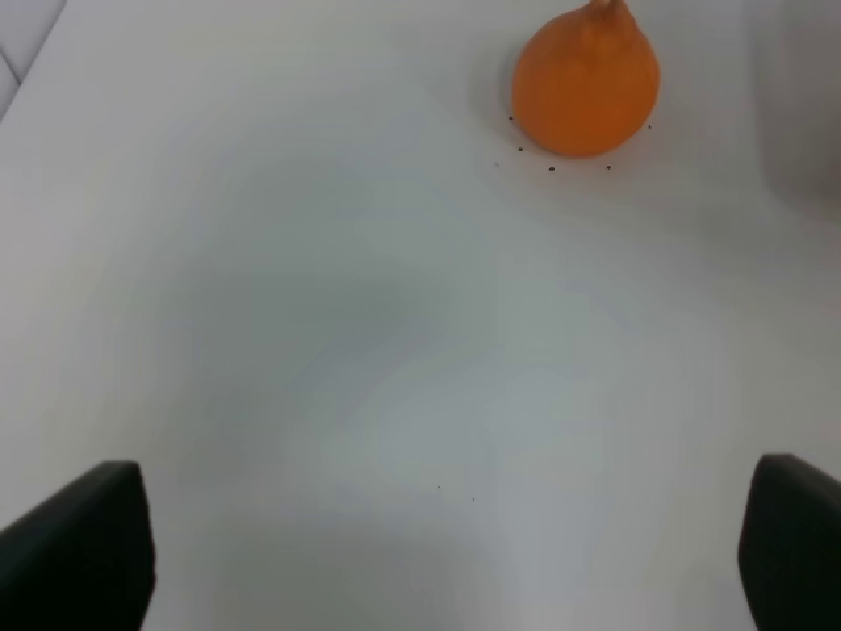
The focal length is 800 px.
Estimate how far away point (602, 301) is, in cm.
41.7
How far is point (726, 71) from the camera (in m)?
0.515
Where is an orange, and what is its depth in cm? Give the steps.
Location: (584, 78)
Edges: (518, 123), (650, 44)
Span in the image = √((650 − 518)² + (123 − 44)²) = 154 px
Physical span ≈ 8.3 cm
Distance from the camera = focal length × physical span ÷ span in the image = 800 × 8.3 ÷ 154 = 43.1 cm
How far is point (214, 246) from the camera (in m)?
0.446
